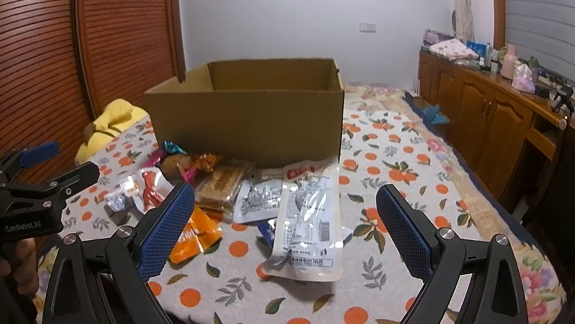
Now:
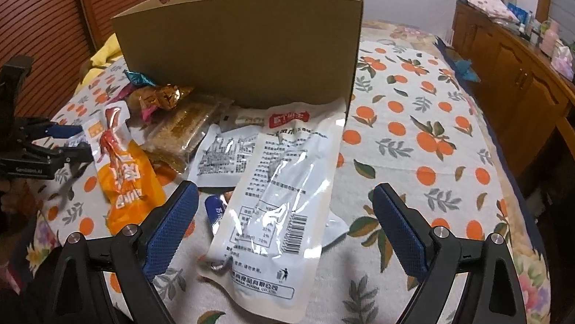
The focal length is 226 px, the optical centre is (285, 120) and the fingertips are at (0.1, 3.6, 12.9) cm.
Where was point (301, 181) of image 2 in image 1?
[320, 204]
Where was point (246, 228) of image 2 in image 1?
[294, 232]
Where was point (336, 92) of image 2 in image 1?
[330, 151]
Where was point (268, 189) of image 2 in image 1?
[302, 210]
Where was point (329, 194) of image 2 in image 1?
[338, 212]
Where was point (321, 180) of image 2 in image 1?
[332, 204]
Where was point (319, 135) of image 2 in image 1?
[325, 177]
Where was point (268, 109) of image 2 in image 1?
[284, 167]
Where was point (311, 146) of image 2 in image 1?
[322, 183]
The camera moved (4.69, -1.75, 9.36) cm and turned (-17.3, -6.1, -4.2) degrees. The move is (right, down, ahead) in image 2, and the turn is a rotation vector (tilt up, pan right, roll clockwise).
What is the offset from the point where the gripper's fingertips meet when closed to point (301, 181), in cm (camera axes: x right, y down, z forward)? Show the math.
In image 1: (320, 204)
Lens distortion: too large to triangulate
Estimated depth ≈ 13.9 cm
Right of the camera = (x - centre x) · depth / focal length = (301 - 285) · 13.9 / 226 = 1.0 cm
Down from the camera = (y - centre y) · depth / focal length = (181 - 120) · 13.9 / 226 = 3.8 cm
Offset = (right, down, depth) - fingertips = (1.0, 3.8, 13.9) - (0.1, 3.6, 12.9) = (0.9, 0.2, 1.0) cm
Would the fingertips close on that exact spot? maybe
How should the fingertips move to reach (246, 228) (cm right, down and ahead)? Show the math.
In image 1: (294, 232)
Lens distortion: small
Corrected for the turn = (294, 232) rotated by (17.3, 6.1, 4.2) degrees = (311, 158)
Shift in y = 158 - 228 = -70 px
Pixels from centre = 158 - 120 = 38 px
Depth = (focal length · move down - pixels from centre · move ahead) / shift = (226 · (-1.75) - 38 · 9.36) / (-70) = (-395.5 - 355.68) / (-70) = -751.18 / (-70) = 10.7 cm
Right of the camera ≈ -2.0 cm
Down from the camera ≈ 5.6 cm
Offset = (right, down, depth) - fingertips = (-2.0, 5.6, 10.7) - (0.1, 3.6, 12.9) = (-2.1, 2.0, -2.2) cm
Would the fingertips close on that exact spot? maybe
